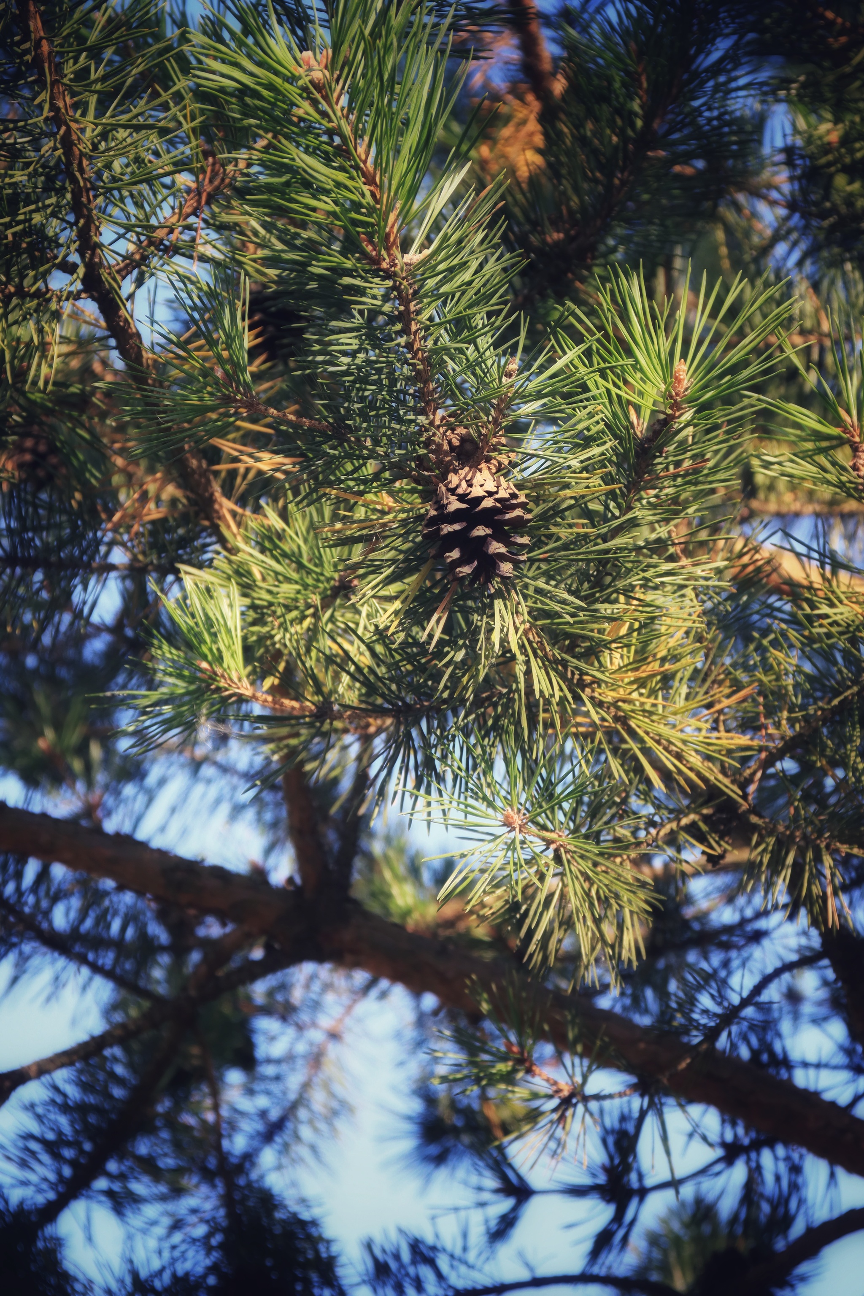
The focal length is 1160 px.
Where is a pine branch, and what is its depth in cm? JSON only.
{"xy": [389, 258], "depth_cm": 44.5}
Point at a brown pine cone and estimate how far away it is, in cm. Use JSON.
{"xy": [477, 525], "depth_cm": 46.3}
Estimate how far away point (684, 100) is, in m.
0.68
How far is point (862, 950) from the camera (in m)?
0.68
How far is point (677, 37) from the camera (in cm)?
66.2
